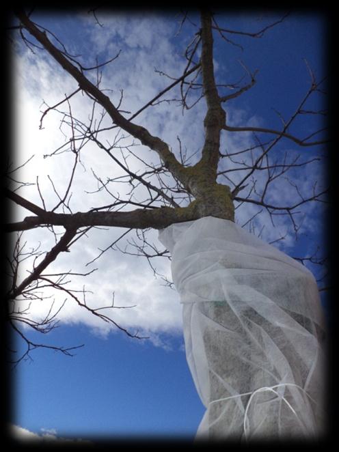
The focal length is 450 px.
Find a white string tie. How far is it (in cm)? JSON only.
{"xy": [264, 390], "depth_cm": 129.5}
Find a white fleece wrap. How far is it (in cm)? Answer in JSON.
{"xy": [247, 331], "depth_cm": 141.5}
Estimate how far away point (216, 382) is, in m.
1.388
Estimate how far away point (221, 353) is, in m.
1.414
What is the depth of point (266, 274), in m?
1.526
